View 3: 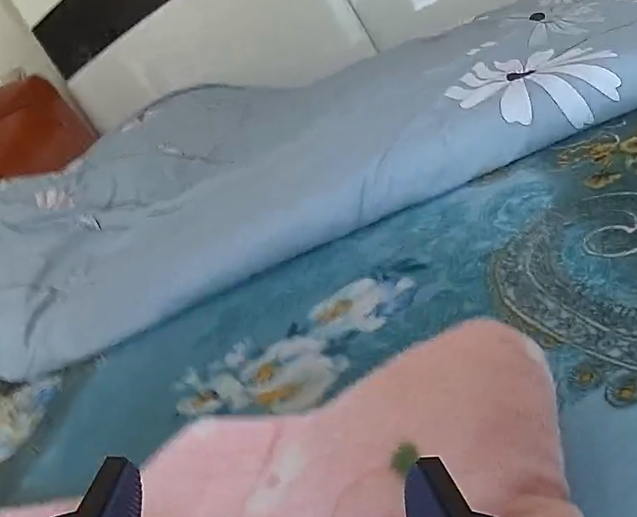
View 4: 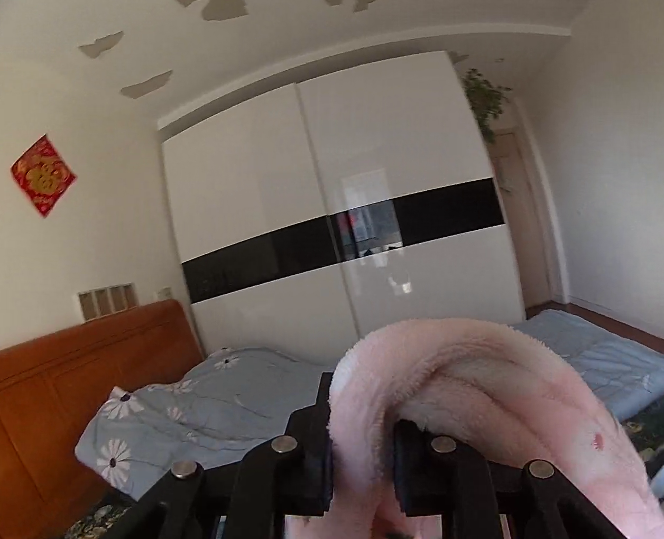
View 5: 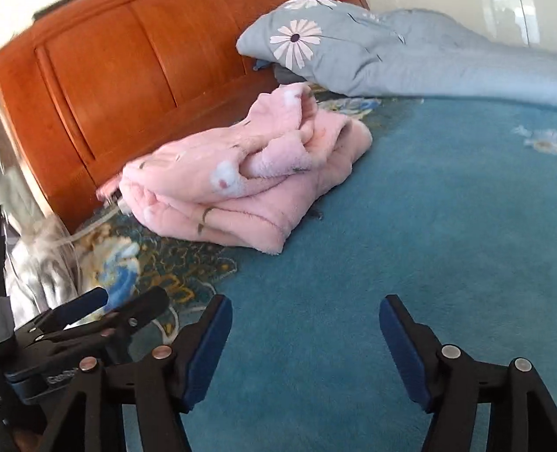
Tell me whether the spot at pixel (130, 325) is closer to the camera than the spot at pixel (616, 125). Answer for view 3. no
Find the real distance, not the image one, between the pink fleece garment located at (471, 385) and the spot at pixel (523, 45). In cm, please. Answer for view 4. 277.7 cm
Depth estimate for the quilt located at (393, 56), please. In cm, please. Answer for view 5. 52.4 cm
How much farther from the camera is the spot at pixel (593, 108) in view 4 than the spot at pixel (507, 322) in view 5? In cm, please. 151.4 cm
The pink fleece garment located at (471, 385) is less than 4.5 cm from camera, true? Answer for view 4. no
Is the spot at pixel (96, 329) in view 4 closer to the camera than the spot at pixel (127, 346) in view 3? no
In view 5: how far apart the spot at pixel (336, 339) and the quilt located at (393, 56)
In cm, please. 66.4 cm
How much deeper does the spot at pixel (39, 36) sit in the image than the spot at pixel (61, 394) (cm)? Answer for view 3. 112.1 cm
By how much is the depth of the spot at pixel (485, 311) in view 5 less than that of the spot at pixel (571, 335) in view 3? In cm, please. 14.5 cm
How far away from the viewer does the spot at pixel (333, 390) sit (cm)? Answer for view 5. 11.5 cm
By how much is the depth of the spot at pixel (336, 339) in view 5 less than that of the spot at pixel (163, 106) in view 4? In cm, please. 174.7 cm
